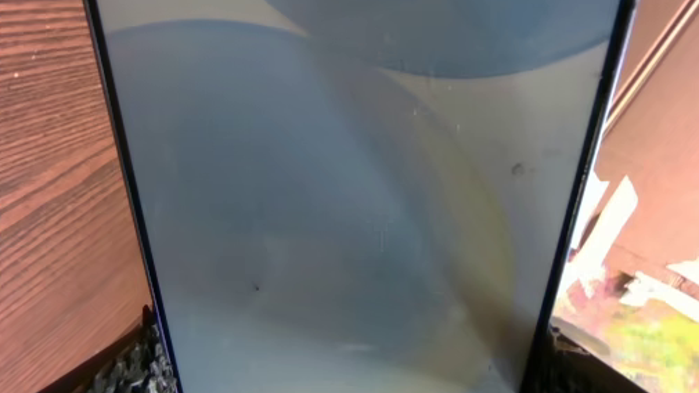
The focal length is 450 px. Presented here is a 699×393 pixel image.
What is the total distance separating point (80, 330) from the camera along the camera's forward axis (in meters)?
0.295

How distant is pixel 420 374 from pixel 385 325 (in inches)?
0.55

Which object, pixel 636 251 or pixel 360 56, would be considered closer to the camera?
pixel 360 56

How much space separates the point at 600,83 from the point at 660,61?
0.880m

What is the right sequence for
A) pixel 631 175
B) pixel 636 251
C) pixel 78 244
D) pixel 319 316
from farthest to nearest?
pixel 636 251 → pixel 631 175 → pixel 78 244 → pixel 319 316

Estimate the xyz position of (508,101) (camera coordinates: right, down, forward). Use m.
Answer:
(0.023, -0.014, 0.065)

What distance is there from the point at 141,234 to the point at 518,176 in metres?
0.063

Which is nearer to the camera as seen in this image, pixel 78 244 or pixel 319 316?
pixel 319 316

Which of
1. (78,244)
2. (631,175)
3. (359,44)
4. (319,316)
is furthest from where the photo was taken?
(631,175)

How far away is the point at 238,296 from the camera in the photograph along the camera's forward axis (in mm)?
82

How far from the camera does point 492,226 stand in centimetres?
7.4

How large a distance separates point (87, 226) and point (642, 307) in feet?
3.596

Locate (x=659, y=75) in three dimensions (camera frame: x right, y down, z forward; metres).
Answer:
(0.541, -0.211, 0.764)

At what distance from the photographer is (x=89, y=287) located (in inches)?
10.98

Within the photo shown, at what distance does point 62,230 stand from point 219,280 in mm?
195

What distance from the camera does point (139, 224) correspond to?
77mm

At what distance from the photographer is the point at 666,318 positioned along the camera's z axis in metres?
0.969

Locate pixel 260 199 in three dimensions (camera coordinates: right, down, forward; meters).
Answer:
(-0.014, 0.001, 0.073)

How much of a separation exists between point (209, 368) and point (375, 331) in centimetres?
3.4

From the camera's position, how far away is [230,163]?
0.071 meters

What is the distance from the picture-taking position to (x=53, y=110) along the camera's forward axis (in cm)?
18.8

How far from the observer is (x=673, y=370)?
1024 mm
